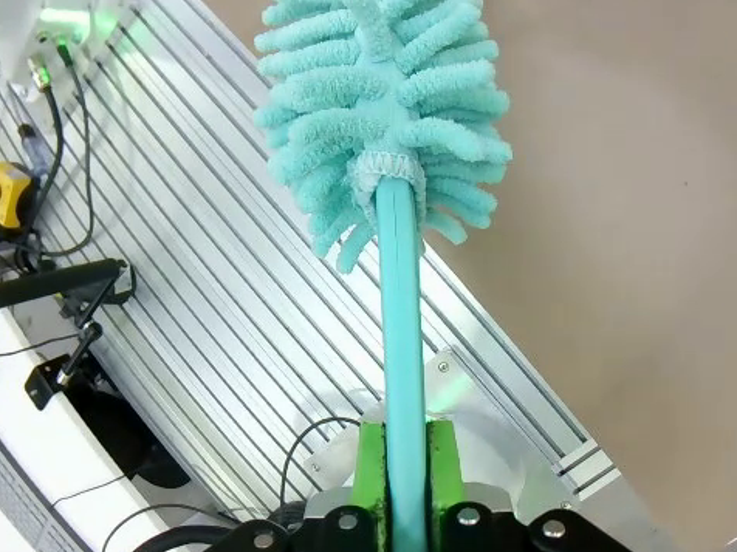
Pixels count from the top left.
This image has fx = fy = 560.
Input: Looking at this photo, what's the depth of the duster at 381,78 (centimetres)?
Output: 13.6 centimetres
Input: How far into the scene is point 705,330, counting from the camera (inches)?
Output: 14.6 inches
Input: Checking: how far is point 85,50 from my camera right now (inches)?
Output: 25.4 inches
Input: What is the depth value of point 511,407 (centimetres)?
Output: 56.5 centimetres
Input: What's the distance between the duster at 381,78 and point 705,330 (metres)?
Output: 0.356 metres
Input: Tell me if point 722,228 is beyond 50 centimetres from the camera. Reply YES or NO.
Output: NO
